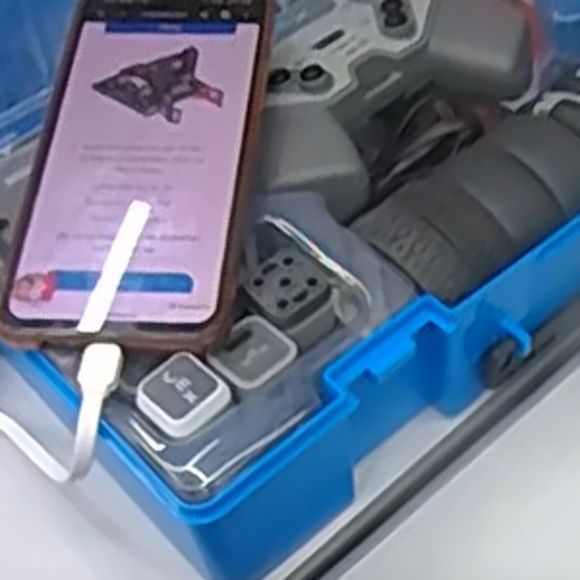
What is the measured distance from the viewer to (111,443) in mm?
344

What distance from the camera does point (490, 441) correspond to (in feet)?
1.322

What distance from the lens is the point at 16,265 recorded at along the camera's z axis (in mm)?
366

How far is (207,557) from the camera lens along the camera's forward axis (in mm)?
363

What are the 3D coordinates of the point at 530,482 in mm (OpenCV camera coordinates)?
(87, 69, 392)

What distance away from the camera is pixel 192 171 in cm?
38.4

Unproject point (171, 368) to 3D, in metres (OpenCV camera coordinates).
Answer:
(-0.037, 0.025, 0.346)

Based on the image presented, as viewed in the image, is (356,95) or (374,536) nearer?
(374,536)

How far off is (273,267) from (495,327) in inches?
3.16

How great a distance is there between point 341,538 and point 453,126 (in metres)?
0.161

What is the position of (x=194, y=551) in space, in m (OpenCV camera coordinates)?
(-0.031, 0.086, 0.361)

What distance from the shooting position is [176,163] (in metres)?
0.388

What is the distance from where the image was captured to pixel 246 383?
35.0 cm

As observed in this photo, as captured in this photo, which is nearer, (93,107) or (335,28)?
(93,107)

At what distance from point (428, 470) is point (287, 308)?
0.087m

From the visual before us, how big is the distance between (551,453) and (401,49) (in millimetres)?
165

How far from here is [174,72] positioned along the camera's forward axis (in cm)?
41.1

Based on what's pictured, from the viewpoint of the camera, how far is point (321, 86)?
0.424 meters

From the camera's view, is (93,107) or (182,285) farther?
(93,107)

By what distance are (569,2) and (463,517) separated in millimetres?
208

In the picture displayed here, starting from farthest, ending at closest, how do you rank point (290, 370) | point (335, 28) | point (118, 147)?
point (335, 28) → point (118, 147) → point (290, 370)

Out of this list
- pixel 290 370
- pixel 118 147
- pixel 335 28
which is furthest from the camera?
pixel 335 28

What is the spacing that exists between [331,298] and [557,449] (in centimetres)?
10.4
